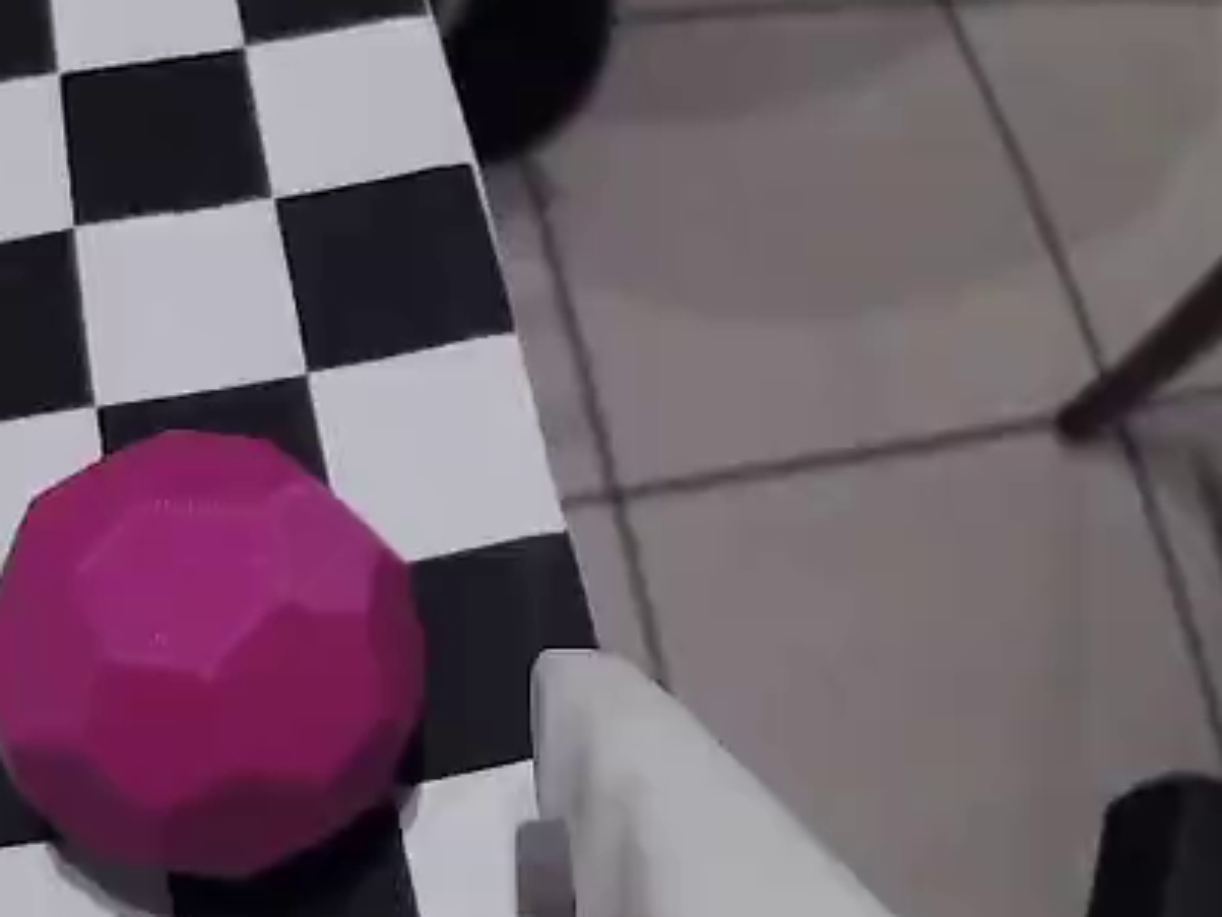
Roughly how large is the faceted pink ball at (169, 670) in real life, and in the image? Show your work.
Real size ≈ 3.3 cm
Edge pixels: (2, 755), (397, 557)
Size in pixels = √((397 - 2)² + (755 - 557)²) = 442 px
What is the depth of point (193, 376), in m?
0.157
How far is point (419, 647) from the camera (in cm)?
12.5
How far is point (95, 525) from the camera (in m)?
0.116
